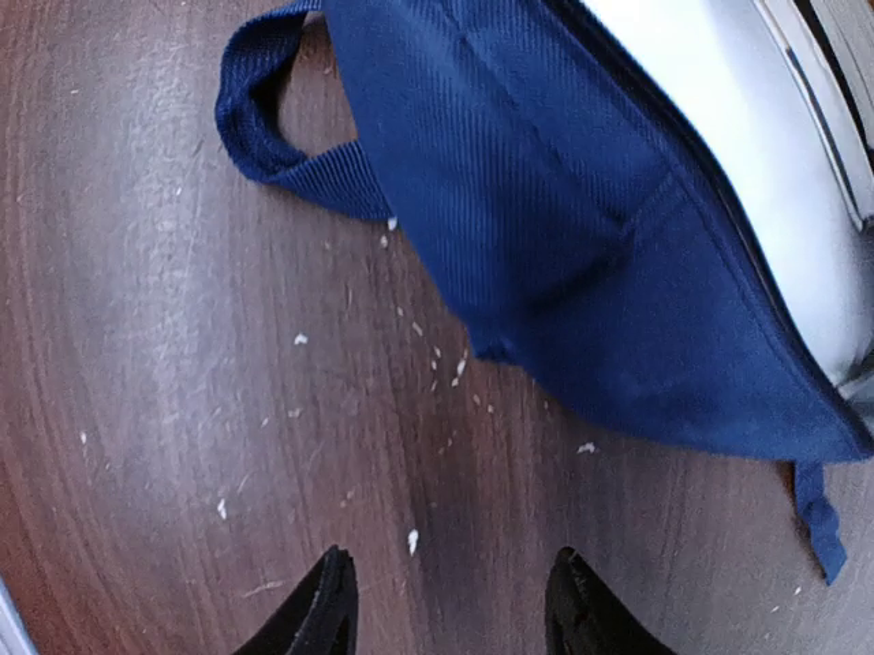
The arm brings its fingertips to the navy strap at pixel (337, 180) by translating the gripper 3.1 centimetres left, 7.4 centimetres up and 6.7 centimetres forward.
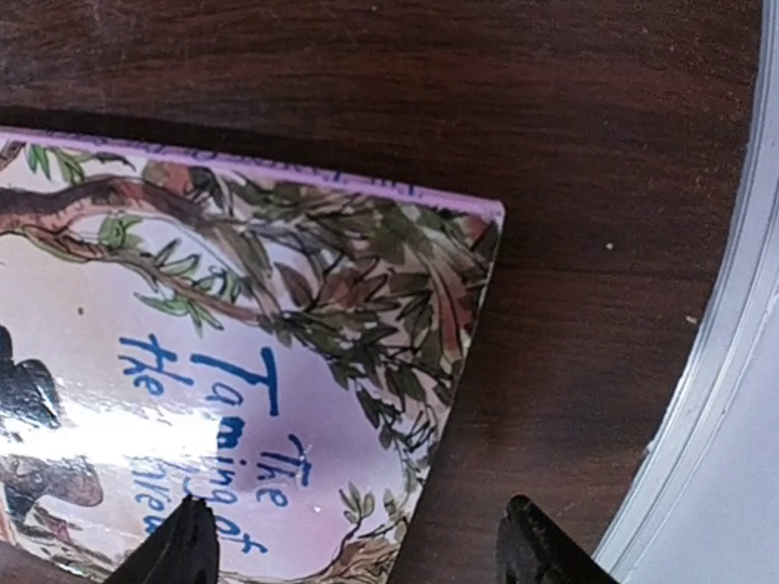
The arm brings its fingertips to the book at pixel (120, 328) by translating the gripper 4.6 centimetres left, 3.8 centimetres up and 1.5 centimetres forward.
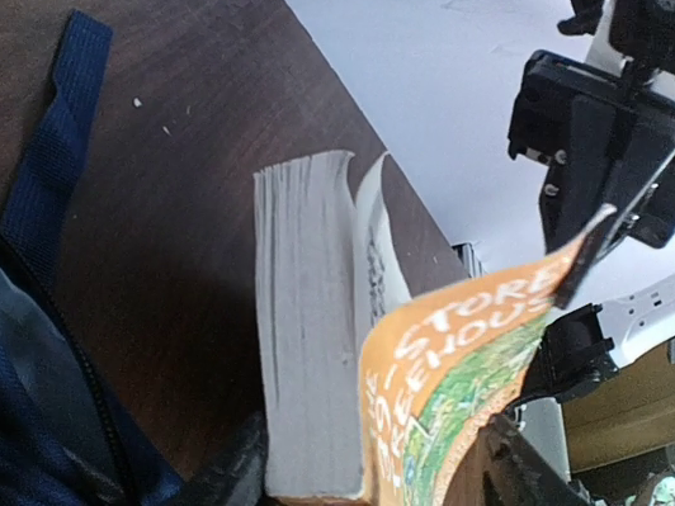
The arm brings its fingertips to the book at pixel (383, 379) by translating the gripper 0.1 centimetres right, 0.4 centimetres up and 1.5 centimetres forward.
